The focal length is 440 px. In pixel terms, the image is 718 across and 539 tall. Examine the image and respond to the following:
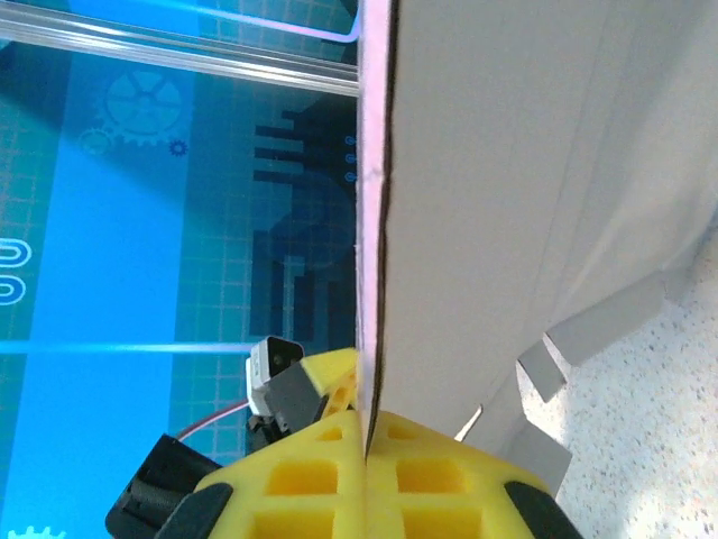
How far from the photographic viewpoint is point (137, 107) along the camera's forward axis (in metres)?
0.724

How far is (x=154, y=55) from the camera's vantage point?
28.93 inches

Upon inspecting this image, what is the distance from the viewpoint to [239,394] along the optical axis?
67.0 centimetres

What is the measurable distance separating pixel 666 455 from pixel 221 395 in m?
0.556

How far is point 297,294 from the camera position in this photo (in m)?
0.729

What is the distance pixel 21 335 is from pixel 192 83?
47.9 centimetres

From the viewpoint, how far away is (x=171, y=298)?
2.210 ft

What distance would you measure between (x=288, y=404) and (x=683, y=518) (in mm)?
293

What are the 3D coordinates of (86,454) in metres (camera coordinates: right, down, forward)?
(-0.378, 0.249, 0.600)

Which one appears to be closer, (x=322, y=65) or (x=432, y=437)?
(x=432, y=437)

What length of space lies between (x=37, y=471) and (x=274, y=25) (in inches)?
29.41

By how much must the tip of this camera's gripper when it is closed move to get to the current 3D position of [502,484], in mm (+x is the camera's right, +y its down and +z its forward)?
(19, -4, -31)

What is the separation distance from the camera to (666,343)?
0.331 meters

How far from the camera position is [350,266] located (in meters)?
0.765

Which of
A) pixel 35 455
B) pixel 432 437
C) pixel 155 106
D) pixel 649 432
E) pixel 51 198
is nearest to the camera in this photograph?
pixel 432 437

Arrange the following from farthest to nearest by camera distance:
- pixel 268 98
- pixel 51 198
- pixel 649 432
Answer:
pixel 268 98, pixel 51 198, pixel 649 432

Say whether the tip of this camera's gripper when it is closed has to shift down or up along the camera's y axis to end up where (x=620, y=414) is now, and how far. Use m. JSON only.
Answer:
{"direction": "down", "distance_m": 0.084}

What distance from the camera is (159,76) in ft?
2.446

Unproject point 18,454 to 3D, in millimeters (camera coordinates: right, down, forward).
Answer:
(-456, 240, 579)

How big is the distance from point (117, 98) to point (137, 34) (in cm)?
11.2

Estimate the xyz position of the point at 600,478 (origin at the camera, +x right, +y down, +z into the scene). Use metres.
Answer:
(0.211, 0.180, 0.382)

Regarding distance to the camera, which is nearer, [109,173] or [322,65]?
[109,173]

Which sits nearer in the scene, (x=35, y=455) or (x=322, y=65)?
(x=35, y=455)

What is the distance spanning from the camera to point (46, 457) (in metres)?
0.586

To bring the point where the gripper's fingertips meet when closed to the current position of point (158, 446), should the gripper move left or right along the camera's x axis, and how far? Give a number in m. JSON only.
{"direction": "left", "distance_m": 0.150}

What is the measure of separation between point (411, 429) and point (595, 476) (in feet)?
1.301

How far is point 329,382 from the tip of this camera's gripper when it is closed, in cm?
18.5
